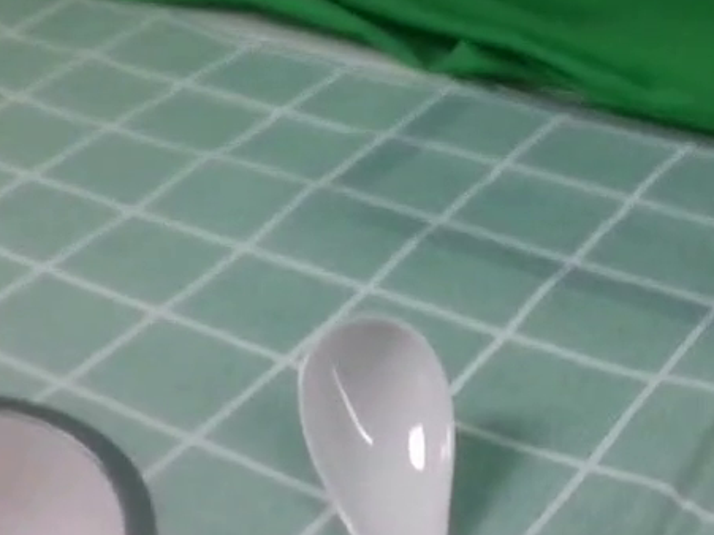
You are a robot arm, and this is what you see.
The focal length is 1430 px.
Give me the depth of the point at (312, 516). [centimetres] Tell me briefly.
The range from the camera to the point at (312, 516) is 34.9cm.
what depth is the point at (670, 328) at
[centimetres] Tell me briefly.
The point at (670, 328) is at a depth of 39.3cm.
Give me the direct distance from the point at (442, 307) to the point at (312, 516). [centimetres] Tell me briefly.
Between the point at (442, 307) and the point at (312, 516), the distance is 8.9cm.
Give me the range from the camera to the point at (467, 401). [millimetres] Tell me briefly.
The distance from the camera to the point at (467, 401) is 378mm.
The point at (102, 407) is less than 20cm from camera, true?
no
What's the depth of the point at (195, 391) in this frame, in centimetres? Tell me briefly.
The camera is separated from the point at (195, 391) by 39.6cm.
